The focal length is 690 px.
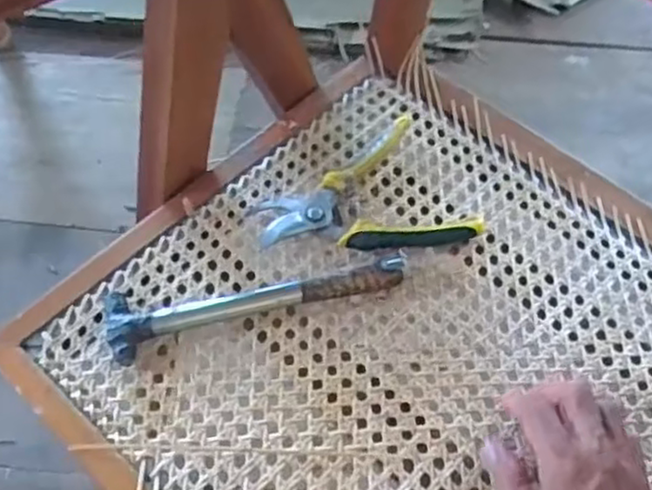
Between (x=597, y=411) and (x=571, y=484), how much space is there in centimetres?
6.3

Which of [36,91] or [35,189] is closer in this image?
[35,189]

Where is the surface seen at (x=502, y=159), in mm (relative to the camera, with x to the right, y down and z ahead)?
(163, -79, 638)

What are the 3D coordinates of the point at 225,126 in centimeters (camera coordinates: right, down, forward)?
(-18.4, -21.4, 128.3)

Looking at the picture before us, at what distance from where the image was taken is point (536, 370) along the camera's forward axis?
1.711ft

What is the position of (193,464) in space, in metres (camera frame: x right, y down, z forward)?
(-0.093, 0.154, 0.486)

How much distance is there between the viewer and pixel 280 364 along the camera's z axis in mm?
525

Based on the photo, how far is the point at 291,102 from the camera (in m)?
0.655

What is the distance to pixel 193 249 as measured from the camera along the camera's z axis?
0.583 meters

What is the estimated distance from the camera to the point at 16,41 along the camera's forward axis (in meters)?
1.372

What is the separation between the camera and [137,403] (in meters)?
0.511

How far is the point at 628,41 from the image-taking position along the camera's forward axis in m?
1.333

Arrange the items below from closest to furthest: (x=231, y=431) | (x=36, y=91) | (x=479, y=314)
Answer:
(x=231, y=431), (x=479, y=314), (x=36, y=91)

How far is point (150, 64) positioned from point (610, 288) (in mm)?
410

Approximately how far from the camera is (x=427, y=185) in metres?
0.621

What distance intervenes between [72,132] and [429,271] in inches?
35.47

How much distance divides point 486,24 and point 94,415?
3.990 feet

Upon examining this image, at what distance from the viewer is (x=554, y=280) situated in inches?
22.30

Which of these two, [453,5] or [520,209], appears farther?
[453,5]

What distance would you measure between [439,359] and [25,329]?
0.320 meters

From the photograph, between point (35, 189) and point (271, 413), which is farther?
point (35, 189)

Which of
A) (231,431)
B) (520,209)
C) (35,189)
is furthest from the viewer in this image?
(35,189)

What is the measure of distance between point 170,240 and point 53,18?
986 mm
